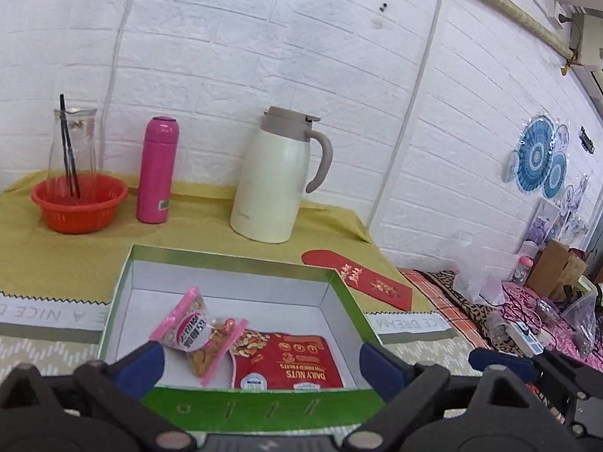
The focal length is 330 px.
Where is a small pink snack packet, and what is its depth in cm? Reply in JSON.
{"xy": [189, 330], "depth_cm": 31.3}
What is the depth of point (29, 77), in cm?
42.9
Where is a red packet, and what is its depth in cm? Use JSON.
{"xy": [357, 277], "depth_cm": 60.1}
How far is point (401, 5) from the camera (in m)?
0.53
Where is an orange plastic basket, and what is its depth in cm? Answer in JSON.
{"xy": [71, 219], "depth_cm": 45.4}
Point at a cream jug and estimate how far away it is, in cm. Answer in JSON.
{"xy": [272, 188], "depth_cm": 58.9}
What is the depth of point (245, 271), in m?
0.42
